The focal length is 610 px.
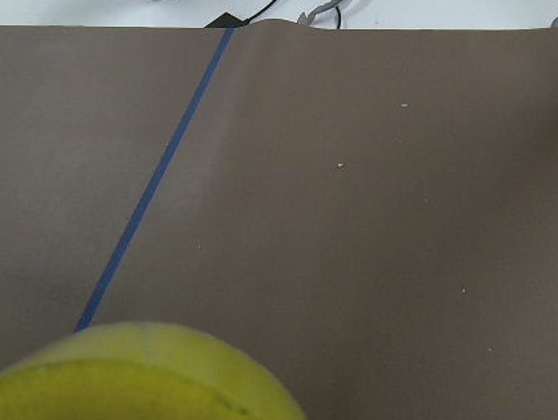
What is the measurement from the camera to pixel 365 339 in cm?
40.9

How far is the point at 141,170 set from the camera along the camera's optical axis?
54.9 centimetres

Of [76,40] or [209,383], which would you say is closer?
[209,383]

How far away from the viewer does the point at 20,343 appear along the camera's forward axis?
464mm

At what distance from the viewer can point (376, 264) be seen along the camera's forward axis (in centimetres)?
44.2

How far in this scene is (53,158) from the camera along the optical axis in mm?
584

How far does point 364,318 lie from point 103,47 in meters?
0.439

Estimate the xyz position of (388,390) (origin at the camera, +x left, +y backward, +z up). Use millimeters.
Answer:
(-68, -386, -113)

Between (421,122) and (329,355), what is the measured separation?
21.5 cm

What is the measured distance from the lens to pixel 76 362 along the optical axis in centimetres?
11.2

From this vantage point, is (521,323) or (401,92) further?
(401,92)

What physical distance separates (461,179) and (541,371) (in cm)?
15.6

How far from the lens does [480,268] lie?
42.3 cm

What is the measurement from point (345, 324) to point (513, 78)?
0.260 meters

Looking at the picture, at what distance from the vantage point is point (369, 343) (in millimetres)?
407

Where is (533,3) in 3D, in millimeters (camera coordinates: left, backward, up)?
(-291, -720, 236)

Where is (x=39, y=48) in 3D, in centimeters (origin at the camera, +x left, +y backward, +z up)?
(27.6, -70.1, 18.5)

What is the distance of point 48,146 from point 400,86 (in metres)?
0.339

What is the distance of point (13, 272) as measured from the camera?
509 mm

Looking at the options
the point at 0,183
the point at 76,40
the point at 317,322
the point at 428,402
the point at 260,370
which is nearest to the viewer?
the point at 260,370

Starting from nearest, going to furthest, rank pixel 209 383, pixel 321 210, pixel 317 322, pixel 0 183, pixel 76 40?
pixel 209 383
pixel 317 322
pixel 321 210
pixel 0 183
pixel 76 40

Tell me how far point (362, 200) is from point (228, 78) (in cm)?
20.5
